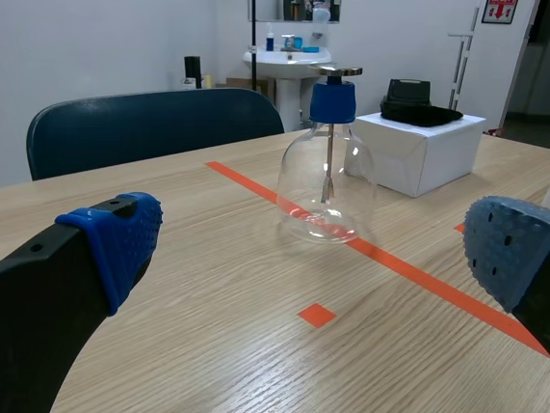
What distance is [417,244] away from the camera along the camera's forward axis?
36.1cm

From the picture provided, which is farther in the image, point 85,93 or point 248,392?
point 85,93

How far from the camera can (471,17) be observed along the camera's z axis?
7.825 feet

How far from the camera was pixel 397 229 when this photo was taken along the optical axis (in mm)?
388

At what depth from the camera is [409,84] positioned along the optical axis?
235.6 cm

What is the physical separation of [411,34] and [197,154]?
2366 millimetres

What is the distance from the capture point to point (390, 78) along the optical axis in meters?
2.571

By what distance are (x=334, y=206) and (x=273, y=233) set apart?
0.079 meters

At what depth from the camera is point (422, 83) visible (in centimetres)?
236.1

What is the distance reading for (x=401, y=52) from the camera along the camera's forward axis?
8.221 ft

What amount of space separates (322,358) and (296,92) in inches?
93.71

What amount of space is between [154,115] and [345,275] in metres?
0.463

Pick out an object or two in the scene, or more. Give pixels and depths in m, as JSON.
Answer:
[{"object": "flask", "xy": [325, 169], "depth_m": 0.315}]

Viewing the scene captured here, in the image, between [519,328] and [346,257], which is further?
[346,257]

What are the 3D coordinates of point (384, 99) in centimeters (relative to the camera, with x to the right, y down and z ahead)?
(73.4, -71.2, 254.1)

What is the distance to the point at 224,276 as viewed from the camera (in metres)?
0.311

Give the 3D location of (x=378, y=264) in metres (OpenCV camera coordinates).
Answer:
(0.090, 0.051, 0.330)

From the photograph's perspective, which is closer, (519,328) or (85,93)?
(519,328)
